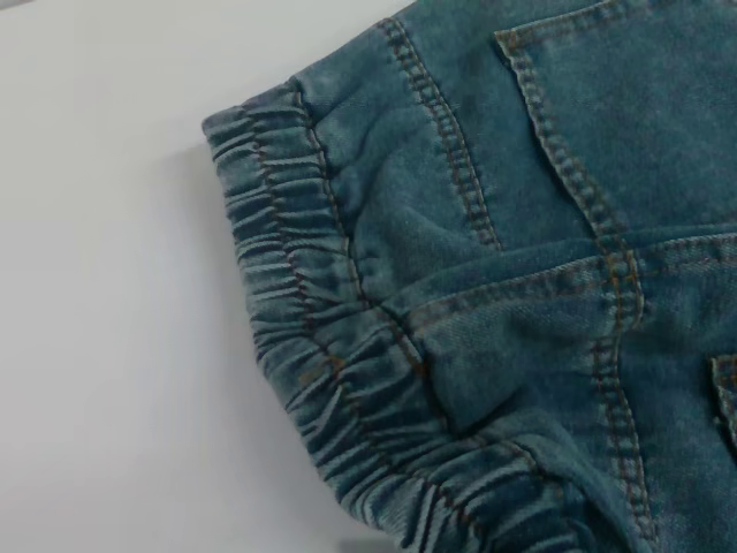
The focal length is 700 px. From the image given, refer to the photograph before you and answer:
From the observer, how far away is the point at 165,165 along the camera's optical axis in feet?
1.175

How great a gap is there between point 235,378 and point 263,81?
16.2 cm

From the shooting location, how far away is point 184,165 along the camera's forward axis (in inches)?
14.06

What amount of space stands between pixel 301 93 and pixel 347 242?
0.081m

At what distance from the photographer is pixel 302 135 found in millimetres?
342

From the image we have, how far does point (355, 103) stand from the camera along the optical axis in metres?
0.349

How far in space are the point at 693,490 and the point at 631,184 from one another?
136 millimetres

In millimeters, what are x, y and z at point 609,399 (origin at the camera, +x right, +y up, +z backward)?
(102, -49, -287)

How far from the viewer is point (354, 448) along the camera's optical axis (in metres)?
0.279

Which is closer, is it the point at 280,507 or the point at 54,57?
the point at 280,507

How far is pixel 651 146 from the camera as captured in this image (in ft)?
1.094

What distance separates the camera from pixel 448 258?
31.5 centimetres

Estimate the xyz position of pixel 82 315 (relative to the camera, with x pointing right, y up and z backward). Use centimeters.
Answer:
(-13.0, -1.6, -32.9)

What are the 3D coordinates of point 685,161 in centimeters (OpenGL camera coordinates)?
(15.1, 5.5, -32.8)

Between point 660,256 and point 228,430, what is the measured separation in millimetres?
197

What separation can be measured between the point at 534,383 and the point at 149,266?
7.30 inches

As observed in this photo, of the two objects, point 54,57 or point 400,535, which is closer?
point 400,535

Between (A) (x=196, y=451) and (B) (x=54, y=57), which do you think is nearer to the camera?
(A) (x=196, y=451)

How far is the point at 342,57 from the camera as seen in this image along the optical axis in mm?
355

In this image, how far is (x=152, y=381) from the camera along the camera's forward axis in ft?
1.030

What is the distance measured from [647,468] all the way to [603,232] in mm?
104
